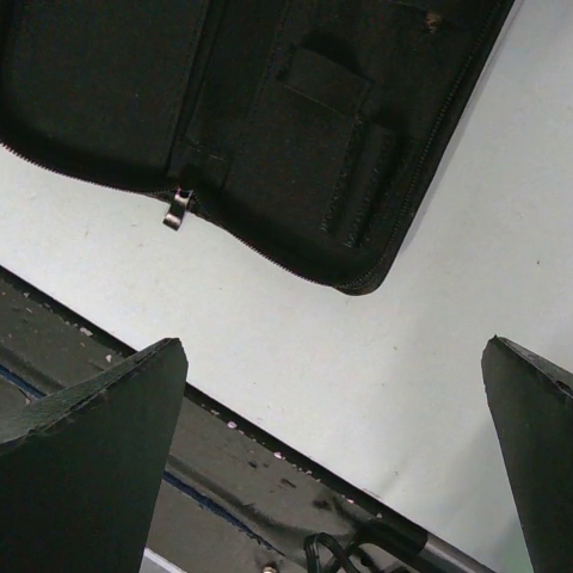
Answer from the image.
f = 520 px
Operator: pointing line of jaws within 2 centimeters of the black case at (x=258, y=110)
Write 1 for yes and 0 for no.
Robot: 0
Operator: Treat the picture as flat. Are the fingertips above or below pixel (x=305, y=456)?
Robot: above
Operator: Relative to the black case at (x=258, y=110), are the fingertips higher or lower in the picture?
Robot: lower
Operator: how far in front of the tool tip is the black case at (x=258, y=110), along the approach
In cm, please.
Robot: 13.5 centimeters
